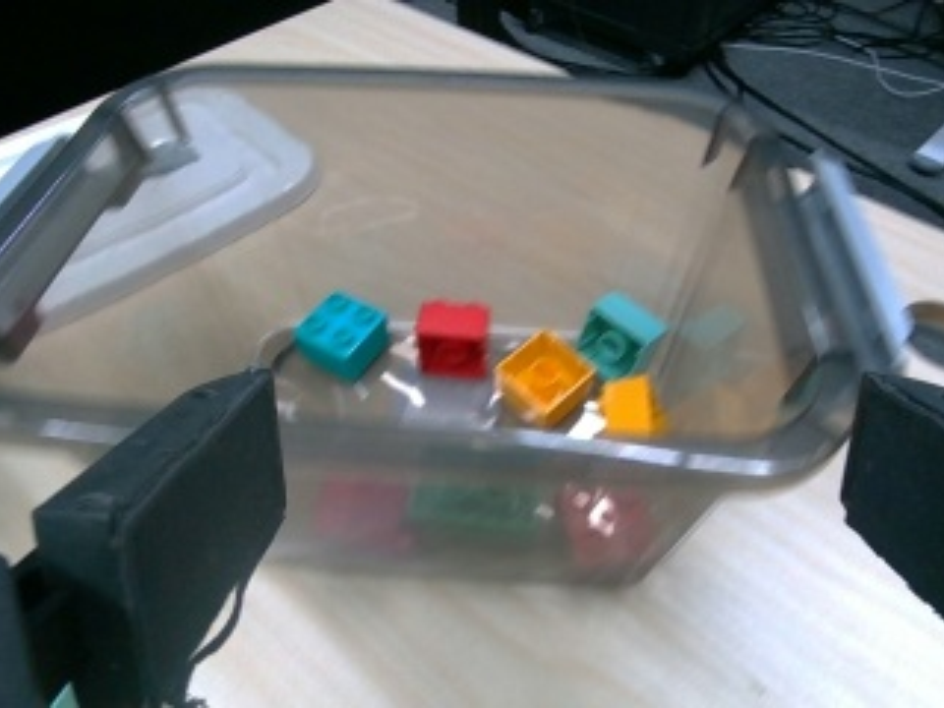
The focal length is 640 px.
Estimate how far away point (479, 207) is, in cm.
28.0
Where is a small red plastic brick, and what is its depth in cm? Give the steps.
Position in the image: (455, 323)
Opposite edges: (452, 302), (452, 376)
Apparent size = 376 - 302 = 74 px
True size ≈ 3.6 cm
Distance from the camera = focal length * true size / apparent size = 640 * 3.6 / 74 = 31.1 cm
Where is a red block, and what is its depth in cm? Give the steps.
Position in the image: (606, 517)
Opposite edges: (567, 528), (649, 521)
Apparent size = sqrt((649 - 567)^2 + (528 - 521)^2) = 82 px
True size ≈ 2.5 cm
Distance from the camera = focal length * true size / apparent size = 640 * 2.5 / 82 = 19.5 cm
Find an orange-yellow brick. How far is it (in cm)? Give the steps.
Position in the image: (544, 376)
Opposite edges: (514, 410), (574, 350)
Apparent size = sqrt((574 - 514)^2 + (410 - 350)^2) = 85 px
True size ≈ 3.8 cm
Distance from the camera = focal length * true size / apparent size = 640 * 3.8 / 85 = 28.6 cm
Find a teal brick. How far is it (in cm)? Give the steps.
Position in the image: (340, 337)
Opposite edges: (317, 310), (374, 361)
Apparent size = sqrt((374 - 317)^2 + (361 - 310)^2) = 76 px
True size ≈ 3.6 cm
Distance from the camera = focal length * true size / apparent size = 640 * 3.6 / 76 = 30.3 cm
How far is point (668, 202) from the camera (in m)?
0.263
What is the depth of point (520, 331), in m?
0.325
